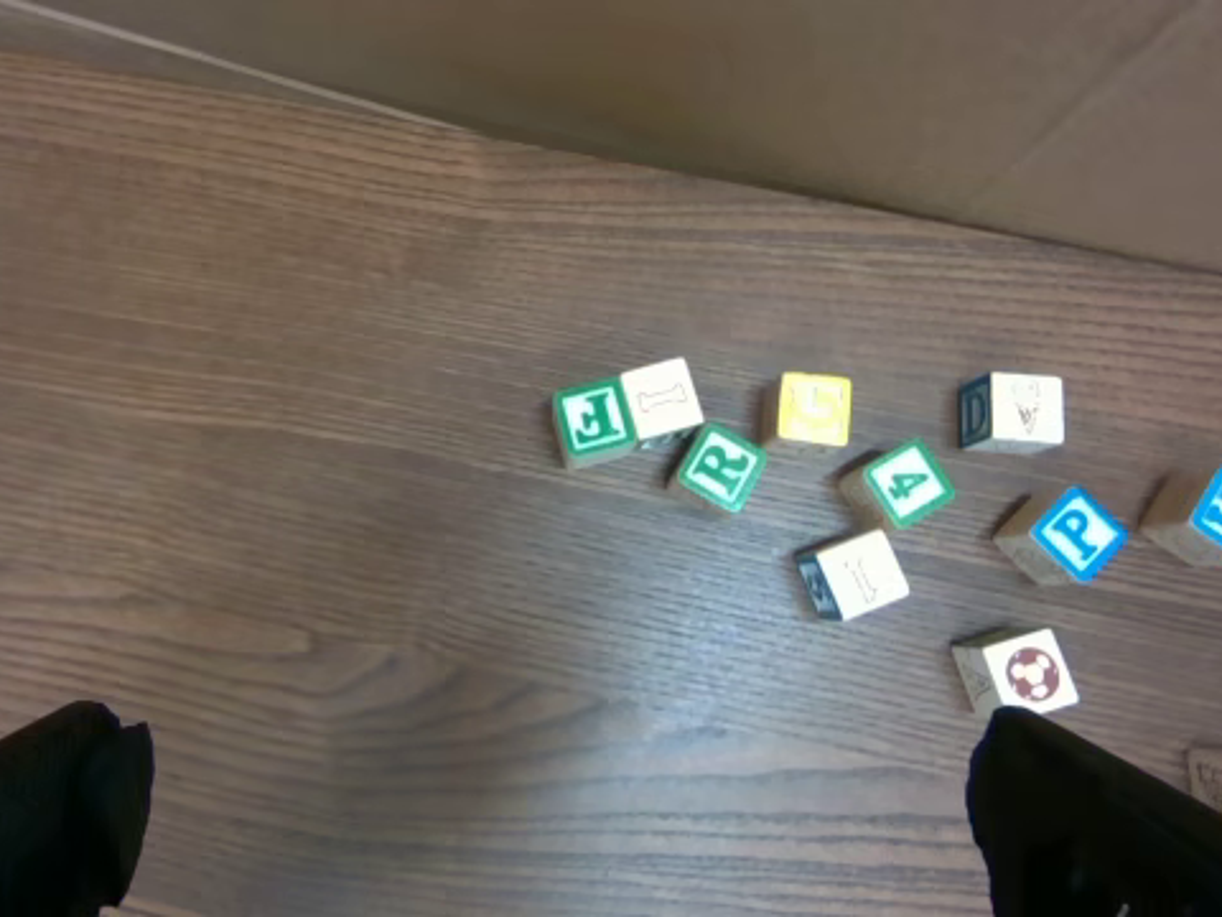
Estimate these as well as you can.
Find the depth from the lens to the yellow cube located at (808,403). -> 356 millimeters
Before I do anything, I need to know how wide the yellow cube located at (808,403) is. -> 35 millimeters
